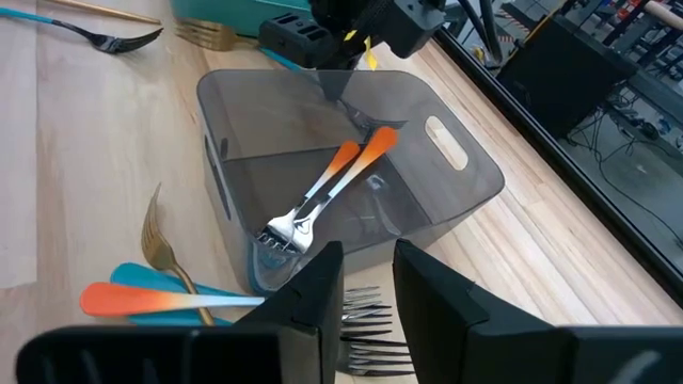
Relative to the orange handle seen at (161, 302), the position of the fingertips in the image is higher.
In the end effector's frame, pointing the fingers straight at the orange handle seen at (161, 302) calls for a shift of 11.1 cm to the left and 7.0 cm down.
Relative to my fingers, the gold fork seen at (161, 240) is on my left.
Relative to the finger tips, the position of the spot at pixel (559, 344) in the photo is lower.
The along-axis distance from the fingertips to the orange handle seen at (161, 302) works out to 6.5 cm.
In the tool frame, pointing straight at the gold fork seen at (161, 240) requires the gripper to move down.
